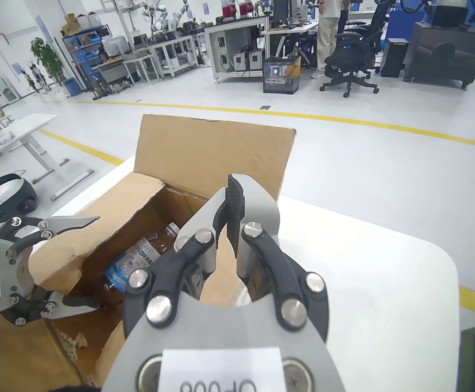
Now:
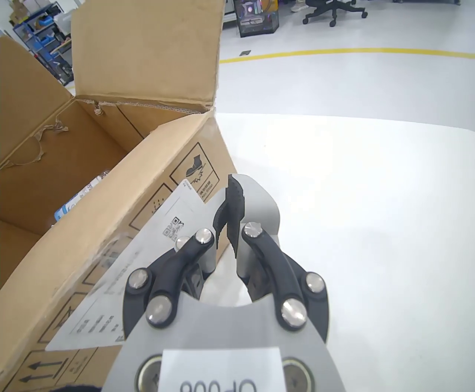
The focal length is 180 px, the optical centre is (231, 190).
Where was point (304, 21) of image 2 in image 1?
[321, 88]
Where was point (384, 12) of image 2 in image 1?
[394, 89]
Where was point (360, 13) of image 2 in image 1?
[372, 89]
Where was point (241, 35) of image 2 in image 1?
[264, 91]
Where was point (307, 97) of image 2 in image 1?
[315, 158]
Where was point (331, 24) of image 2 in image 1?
[344, 95]
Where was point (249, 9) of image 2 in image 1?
[275, 71]
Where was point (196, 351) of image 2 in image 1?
on the gripper
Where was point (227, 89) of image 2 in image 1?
hidden
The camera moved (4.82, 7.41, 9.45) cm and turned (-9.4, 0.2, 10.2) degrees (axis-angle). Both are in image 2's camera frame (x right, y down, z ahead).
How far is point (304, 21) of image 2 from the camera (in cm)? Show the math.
Same point in image 1: (321, 88)
Lens distortion: too large to triangulate
Depth by eye ~ 191.7 cm
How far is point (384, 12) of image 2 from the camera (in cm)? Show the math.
Same point in image 1: (394, 89)
Lens distortion: too large to triangulate
Depth by eye ~ 166.6 cm
